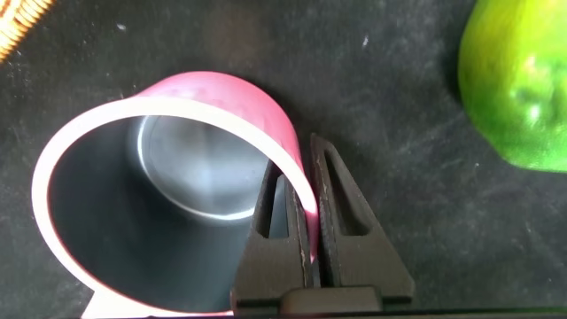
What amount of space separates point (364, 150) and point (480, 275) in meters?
0.10

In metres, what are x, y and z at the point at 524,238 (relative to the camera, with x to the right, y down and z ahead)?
(0.133, 0.043, 0.153)

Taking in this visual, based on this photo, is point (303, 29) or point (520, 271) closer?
point (303, 29)

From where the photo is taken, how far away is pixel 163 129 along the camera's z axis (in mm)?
106

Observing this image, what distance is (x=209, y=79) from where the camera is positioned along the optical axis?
0.283 feet

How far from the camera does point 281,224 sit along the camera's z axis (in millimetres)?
74

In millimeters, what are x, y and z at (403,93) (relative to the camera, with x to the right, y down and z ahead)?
(58, -30, 132)

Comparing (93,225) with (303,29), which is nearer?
(93,225)

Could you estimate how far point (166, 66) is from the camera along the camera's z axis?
12.9 centimetres

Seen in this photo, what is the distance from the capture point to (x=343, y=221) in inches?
2.86

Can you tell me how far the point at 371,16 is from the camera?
123 mm

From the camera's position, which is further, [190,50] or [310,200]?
[190,50]

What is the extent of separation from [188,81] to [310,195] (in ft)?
0.16

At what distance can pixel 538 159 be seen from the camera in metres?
0.10

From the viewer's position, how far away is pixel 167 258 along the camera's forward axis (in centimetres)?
10.4

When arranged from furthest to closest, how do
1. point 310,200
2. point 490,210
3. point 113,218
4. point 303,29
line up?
1. point 490,210
2. point 303,29
3. point 113,218
4. point 310,200

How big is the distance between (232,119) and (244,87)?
28 millimetres

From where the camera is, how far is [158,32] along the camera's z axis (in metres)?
0.12

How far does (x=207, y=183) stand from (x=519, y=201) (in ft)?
0.52

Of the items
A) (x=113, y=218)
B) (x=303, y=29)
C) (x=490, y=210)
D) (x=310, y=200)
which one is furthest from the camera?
(x=490, y=210)

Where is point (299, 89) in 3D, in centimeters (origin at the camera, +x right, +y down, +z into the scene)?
(1.0, -3.2, 13.2)

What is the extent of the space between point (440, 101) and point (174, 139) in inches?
4.71

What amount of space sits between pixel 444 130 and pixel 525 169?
0.05m
